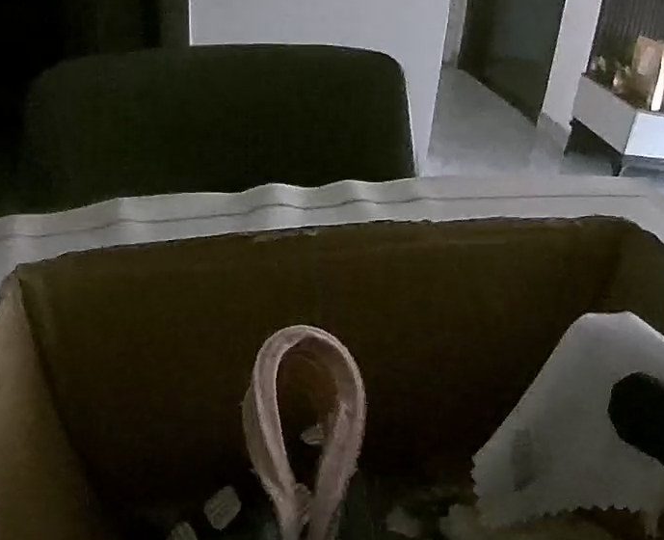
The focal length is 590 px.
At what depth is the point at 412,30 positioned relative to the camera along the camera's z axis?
1.319 meters

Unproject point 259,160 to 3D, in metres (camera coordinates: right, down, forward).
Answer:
(-0.065, -0.101, 0.535)

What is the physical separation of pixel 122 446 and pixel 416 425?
128 millimetres

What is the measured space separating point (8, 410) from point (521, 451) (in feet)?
0.464

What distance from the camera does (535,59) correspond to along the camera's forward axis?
2822mm

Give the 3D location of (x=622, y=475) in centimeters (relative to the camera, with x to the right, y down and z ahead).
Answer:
(7.8, 5.3, 13.7)

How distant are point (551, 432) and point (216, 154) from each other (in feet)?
1.433

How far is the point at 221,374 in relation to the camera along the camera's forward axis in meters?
0.209

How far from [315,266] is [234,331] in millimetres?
36

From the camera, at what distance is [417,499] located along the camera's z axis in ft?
0.851

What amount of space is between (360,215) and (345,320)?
11.64 inches

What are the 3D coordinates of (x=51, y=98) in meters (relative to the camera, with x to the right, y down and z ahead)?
(-0.251, -0.161, 0.481)

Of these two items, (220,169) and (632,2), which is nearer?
(220,169)

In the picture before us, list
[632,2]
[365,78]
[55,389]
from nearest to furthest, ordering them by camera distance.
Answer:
[55,389], [365,78], [632,2]

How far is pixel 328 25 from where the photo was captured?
125.8 cm

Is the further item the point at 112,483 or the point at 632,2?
the point at 632,2

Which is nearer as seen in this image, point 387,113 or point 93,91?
point 93,91

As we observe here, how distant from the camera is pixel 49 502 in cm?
16.3

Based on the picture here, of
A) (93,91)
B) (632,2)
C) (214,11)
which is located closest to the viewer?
(93,91)

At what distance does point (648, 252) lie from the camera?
0.211 m

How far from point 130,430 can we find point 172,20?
1146 mm

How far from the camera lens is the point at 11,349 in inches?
5.97

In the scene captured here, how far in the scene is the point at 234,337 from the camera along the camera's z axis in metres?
0.201
